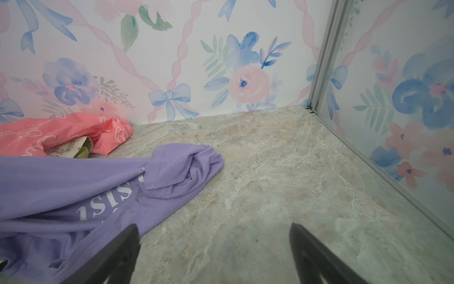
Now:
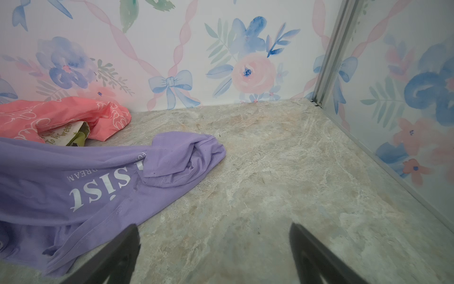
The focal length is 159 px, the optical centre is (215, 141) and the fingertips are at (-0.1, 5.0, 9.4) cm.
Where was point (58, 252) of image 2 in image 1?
[63, 264]
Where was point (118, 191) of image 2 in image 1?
[120, 204]
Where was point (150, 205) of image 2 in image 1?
[151, 216]
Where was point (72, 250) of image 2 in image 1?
[76, 262]
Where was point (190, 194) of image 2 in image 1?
[189, 204]
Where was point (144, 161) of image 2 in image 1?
[144, 174]
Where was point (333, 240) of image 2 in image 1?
[330, 245]
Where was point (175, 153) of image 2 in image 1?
[174, 164]
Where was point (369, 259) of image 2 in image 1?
[364, 263]
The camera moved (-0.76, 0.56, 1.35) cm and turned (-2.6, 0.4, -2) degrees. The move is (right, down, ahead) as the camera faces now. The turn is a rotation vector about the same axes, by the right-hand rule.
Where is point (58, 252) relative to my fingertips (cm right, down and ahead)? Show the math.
Same point in image 1: (63, 264)
Lens distortion: small
With the camera's turn undone = (63, 264) rotated by (2.6, -0.4, 2) degrees = (62, 248)
Parallax in x = 62 − 58 = 4 px, too small to triangulate
Depth by eye ≈ 21.4 cm
Right of the camera ≈ -21.2 cm
Down from the camera ≈ 14.1 cm
From the fingertips = (right, down, depth) − fingertips = (-21.2, 14.1, 21.4) − (-0.1, 5.0, 9.4) = (-21.1, 9.1, 12.0) cm
Between the fingers? no
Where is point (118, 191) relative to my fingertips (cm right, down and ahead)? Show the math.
Same point in image 1: (120, 204)
Lens distortion: small
With the camera's turn undone = (120, 204) rotated by (2.6, -0.4, 2) degrees = (118, 193)
Parallax in y = 193 − 191 = 2 px, too small to triangulate
Depth by eye ≈ 28.9 cm
Right of the camera ≈ -17.6 cm
Down from the camera ≈ 8.5 cm
From the fingertips = (right, down, depth) − fingertips = (-17.6, 8.5, 28.9) − (-0.1, 5.0, 9.4) = (-17.5, 3.5, 19.5) cm
Between the fingers? no
